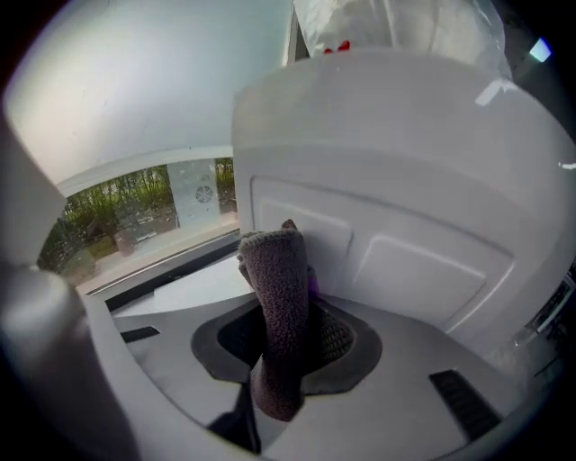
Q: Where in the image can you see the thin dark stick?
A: I don't see the thin dark stick anywhere in the frame.
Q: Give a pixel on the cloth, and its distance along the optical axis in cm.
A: (275, 296), 7.2 centimetres
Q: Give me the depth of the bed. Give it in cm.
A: I don't see the bed anywhere in the frame.
